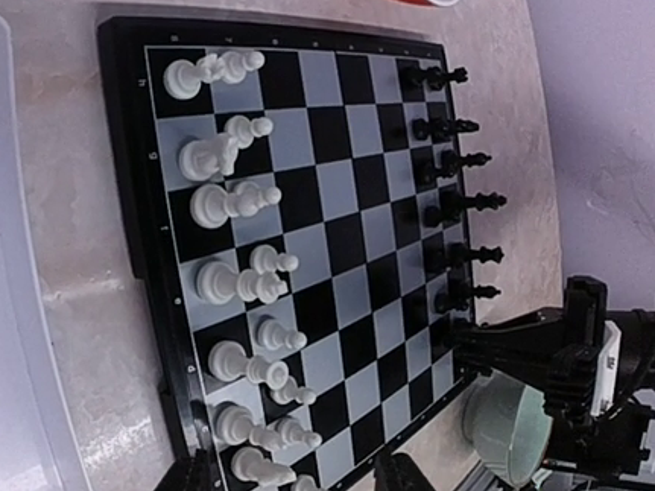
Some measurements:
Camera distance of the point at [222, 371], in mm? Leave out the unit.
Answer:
237
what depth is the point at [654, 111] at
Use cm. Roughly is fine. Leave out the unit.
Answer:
61
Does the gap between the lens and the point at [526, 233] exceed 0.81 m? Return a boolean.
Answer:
false
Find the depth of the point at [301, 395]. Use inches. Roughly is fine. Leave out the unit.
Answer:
10
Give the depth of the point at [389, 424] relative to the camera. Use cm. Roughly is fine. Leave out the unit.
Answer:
35
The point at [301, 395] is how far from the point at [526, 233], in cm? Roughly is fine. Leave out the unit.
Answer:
40
